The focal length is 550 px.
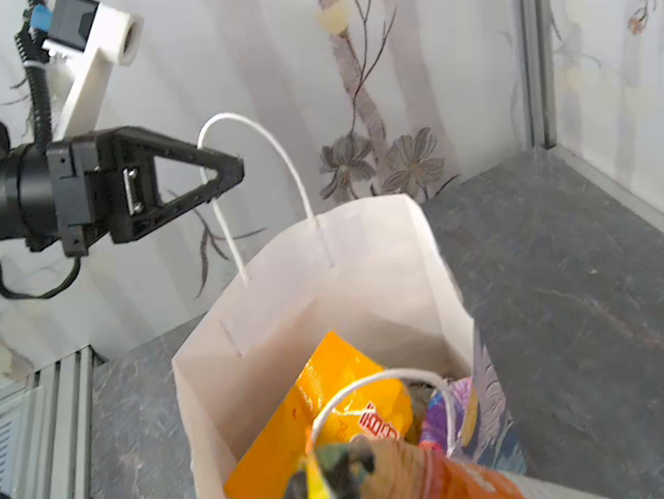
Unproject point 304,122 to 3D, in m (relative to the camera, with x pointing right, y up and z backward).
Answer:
(-0.036, 0.160, -0.723)

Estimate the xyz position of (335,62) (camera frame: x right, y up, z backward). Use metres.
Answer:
(0.005, 0.226, -0.693)

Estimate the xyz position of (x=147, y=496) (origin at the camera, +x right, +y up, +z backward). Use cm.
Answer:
(-19.6, -24.1, -61.5)

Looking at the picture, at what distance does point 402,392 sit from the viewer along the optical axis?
404 millimetres

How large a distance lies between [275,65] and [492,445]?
0.480 meters

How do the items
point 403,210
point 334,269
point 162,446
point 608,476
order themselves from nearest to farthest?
point 403,210, point 334,269, point 608,476, point 162,446

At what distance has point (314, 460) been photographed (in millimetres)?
99

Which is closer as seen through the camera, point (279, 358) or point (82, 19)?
point (82, 19)

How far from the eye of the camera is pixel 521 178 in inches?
30.77

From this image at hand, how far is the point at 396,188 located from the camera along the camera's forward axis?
0.834 meters

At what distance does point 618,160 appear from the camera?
73.5 cm

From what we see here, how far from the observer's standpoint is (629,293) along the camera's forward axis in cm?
61.3

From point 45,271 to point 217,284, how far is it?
0.228 meters

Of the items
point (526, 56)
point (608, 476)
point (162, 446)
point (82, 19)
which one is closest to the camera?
point (82, 19)

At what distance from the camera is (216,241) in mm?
776

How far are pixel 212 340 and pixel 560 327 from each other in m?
0.398

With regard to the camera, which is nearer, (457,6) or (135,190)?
(135,190)

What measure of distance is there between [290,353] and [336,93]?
380mm

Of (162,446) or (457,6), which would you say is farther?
(457,6)

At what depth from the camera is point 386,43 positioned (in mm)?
702

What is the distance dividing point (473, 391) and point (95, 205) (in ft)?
0.773

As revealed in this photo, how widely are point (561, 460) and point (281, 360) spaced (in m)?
0.270

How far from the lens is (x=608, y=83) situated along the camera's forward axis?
68.4 centimetres
